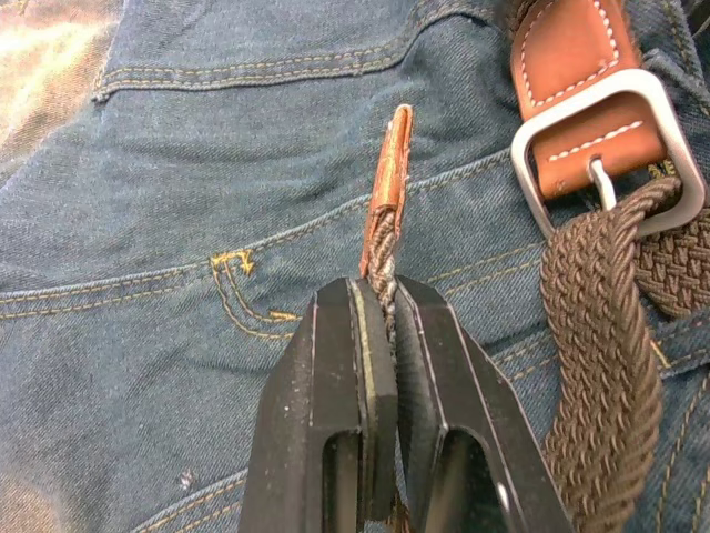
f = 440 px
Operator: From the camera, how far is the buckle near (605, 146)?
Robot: About 9.9cm.
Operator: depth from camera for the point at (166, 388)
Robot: About 12.4cm.
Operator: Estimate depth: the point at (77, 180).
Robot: About 15.2cm.
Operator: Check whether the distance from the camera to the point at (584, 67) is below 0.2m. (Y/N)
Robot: Y.
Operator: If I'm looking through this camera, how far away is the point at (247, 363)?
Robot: About 11.9cm.
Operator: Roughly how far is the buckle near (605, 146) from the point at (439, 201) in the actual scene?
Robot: About 4.1cm.
